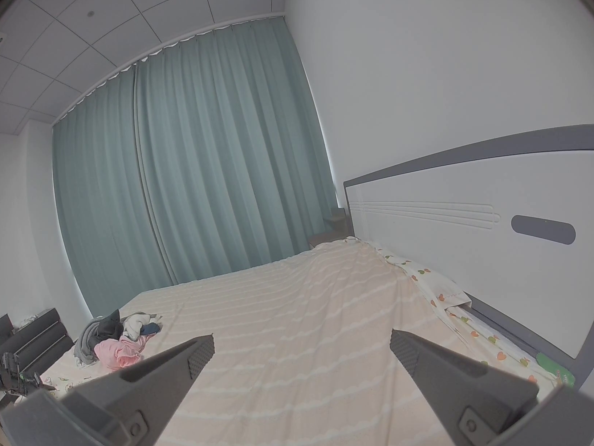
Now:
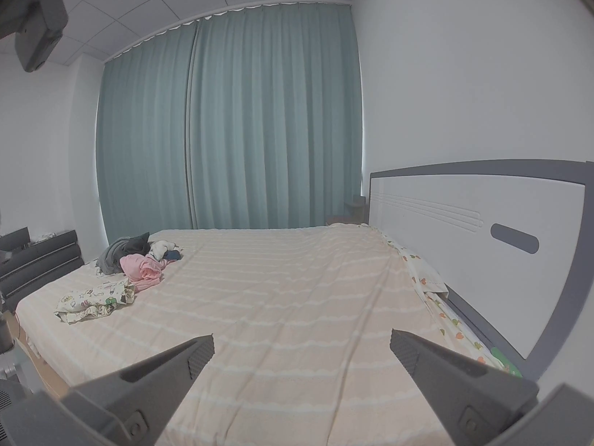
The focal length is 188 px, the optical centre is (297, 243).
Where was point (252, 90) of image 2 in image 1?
[201, 124]
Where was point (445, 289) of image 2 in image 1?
[466, 298]
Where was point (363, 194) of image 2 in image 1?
[341, 205]
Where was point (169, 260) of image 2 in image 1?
[148, 336]
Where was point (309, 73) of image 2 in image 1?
[256, 93]
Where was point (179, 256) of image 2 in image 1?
[158, 328]
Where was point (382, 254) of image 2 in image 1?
[386, 279]
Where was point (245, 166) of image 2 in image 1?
[211, 205]
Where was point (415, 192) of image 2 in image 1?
[401, 194]
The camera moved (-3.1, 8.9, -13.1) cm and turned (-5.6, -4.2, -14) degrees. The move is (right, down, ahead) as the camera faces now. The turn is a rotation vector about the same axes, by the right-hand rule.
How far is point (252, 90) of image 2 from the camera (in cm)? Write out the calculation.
Same point in image 1: (201, 124)
Lens distortion: too large to triangulate
Depth by eye ≈ 147.7 cm
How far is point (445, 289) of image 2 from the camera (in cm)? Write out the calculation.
Same point in image 1: (466, 298)
Lens distortion: too large to triangulate
Depth by eye ≈ 55.3 cm
